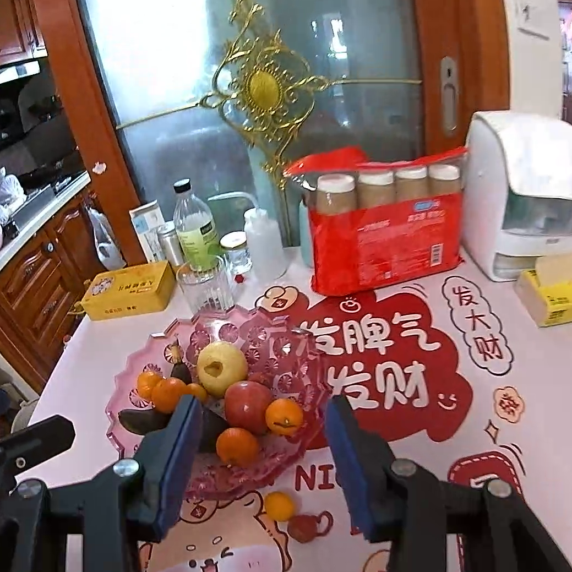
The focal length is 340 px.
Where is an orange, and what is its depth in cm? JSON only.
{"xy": [235, 444], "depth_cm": 33.6}
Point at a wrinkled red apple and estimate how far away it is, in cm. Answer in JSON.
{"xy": [248, 399], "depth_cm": 36.5}
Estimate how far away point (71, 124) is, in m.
0.52
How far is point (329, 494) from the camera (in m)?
0.33
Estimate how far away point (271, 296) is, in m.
0.59
